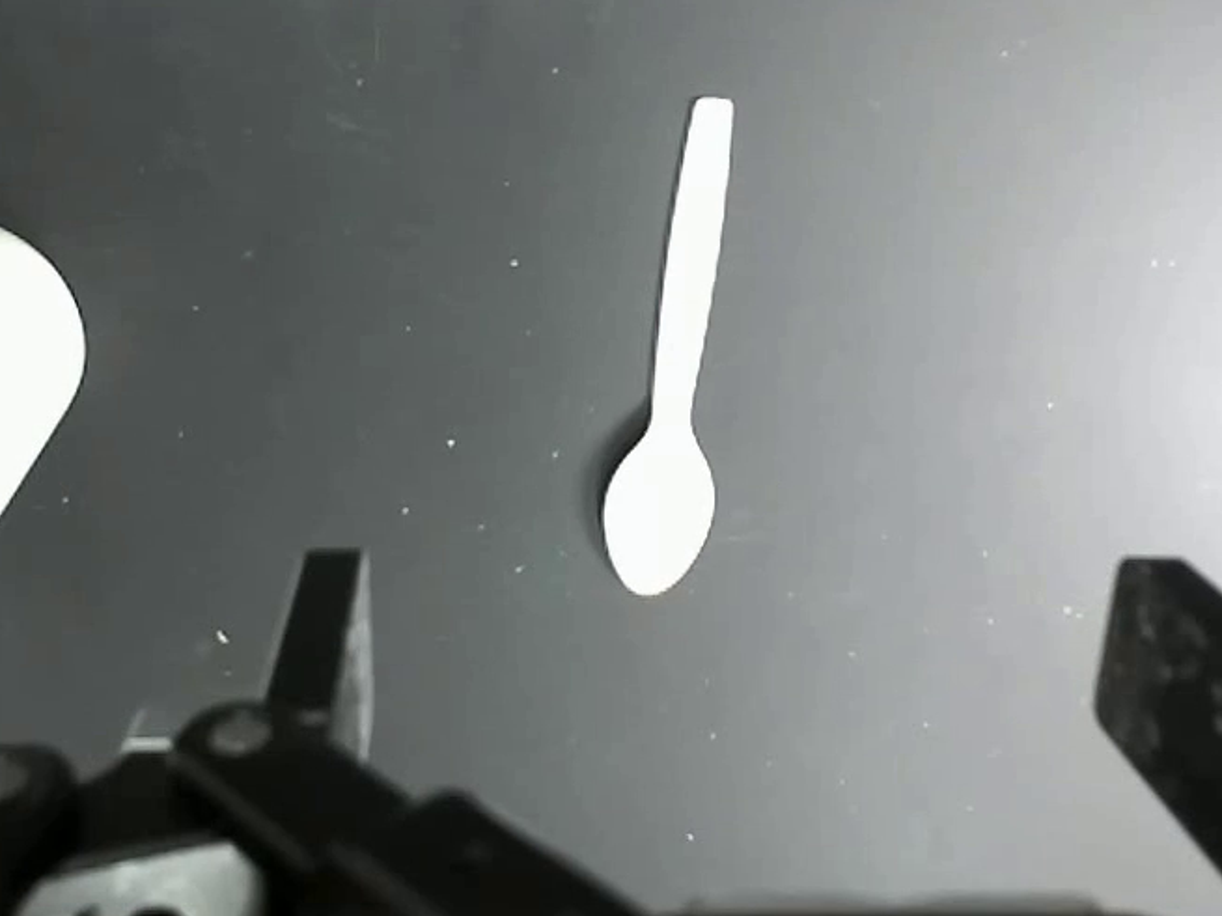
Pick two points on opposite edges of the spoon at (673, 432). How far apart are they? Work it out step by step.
Real size ≈ 13.3 cm
Edge pixels: (641, 593), (730, 147)
Size in the image = √((730 − 641)² + (593 − 147)²) = 455 px
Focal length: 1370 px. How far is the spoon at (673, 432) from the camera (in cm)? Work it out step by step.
Depth = focal length × real size / size in the image = 1370 × 13.3 / 455 = 40.0 cm
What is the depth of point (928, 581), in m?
0.414
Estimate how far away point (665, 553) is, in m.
0.408
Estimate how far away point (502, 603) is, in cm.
41.6
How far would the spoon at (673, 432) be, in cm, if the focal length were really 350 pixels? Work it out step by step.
Depth = focal length × real size / size in the image = 350 × 13.3 / 455 = 10.2 cm
